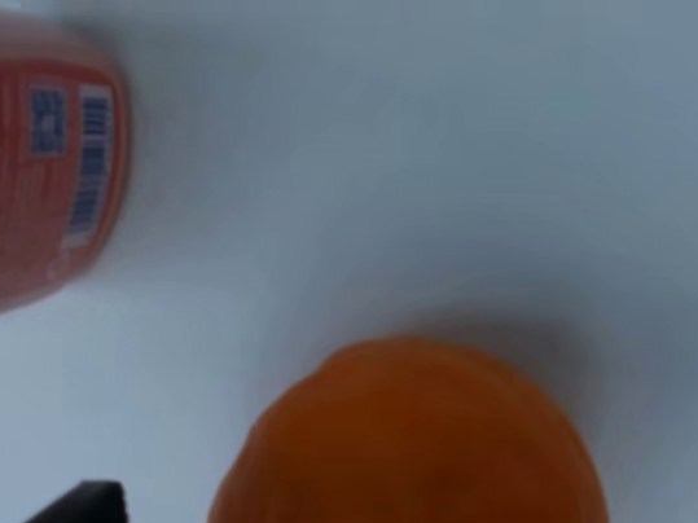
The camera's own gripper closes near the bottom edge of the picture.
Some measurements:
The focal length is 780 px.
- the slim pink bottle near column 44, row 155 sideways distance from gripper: Left 6.2 centimeters.
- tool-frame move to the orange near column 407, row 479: Left 0.2 centimeters / up 0.4 centimeters / forward 0.4 centimeters.
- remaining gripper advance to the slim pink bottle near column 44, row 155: 3.2 centimeters.
